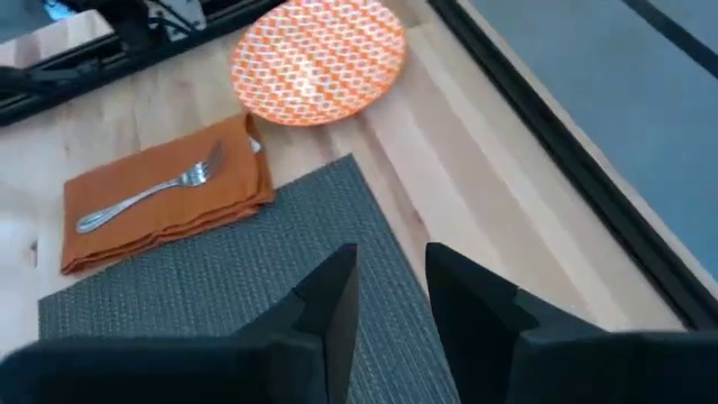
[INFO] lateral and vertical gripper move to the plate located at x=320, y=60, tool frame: left: 58 mm; up: 61 mm
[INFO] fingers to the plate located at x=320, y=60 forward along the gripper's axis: 390 mm
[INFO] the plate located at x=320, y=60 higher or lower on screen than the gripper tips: higher
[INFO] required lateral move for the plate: left
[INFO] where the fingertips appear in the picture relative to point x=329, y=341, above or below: above
